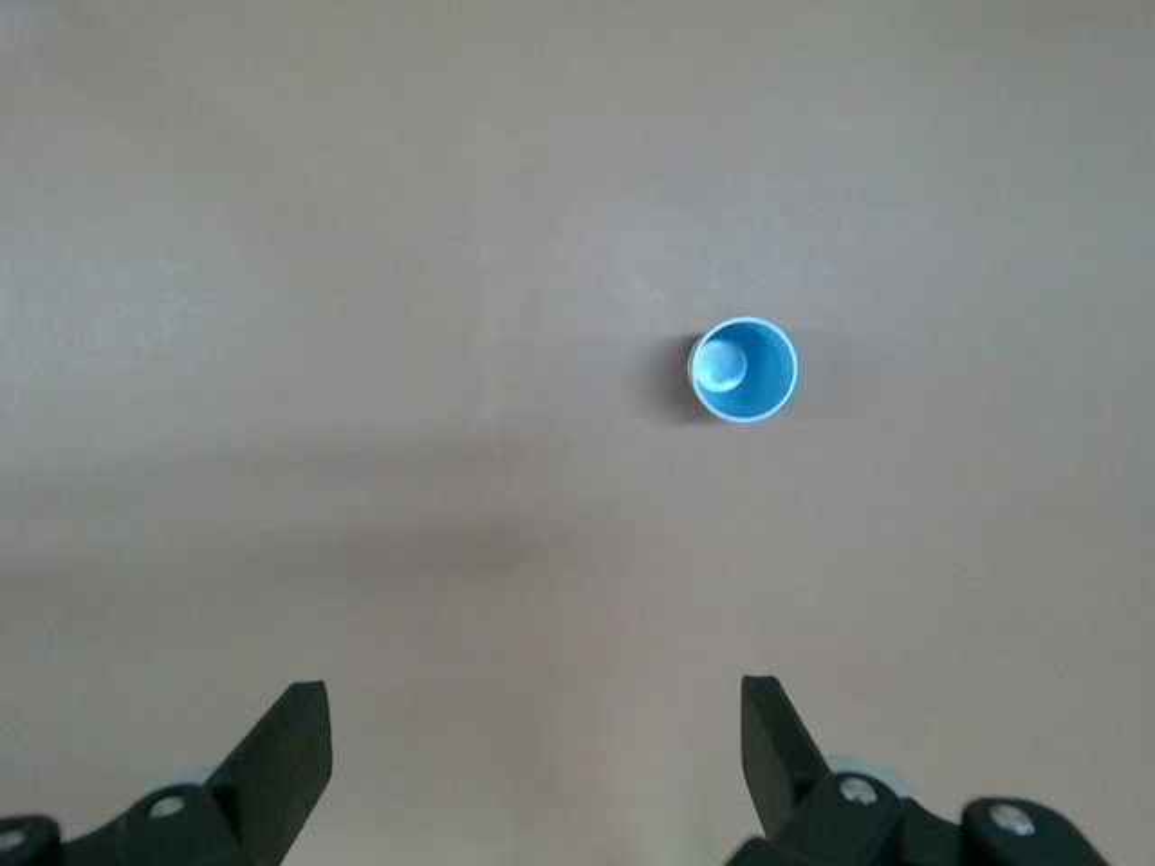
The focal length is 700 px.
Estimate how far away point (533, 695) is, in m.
0.675
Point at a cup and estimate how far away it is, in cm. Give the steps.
Pixel: (744, 361)
Edges: (742, 318), (742, 421)
Apparent span = 421 - 318 = 103 px
Real span ≈ 8.5 cm
Depth = focal length * real span / apparent span = 700 * 8.5 / 103 = 57.8 cm
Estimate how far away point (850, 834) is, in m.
0.095
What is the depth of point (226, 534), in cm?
66.1
